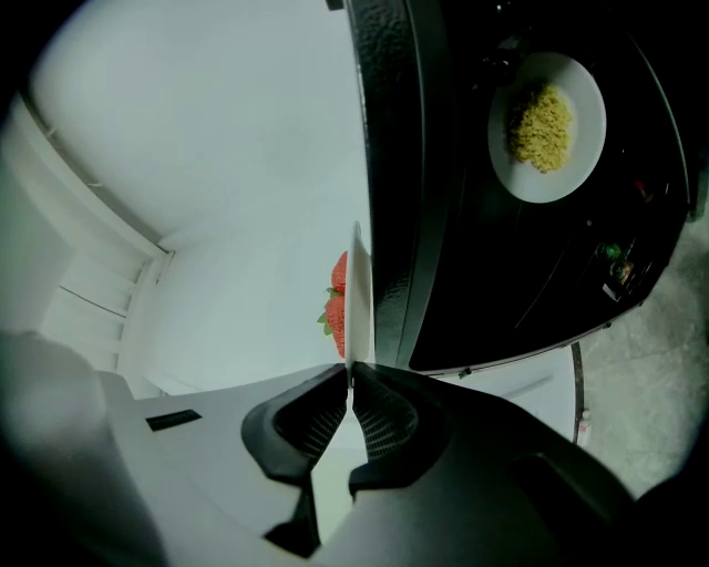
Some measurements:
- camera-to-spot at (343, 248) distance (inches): 27.7
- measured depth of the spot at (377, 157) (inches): 2.6
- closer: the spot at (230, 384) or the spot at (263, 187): spot at (230, 384)
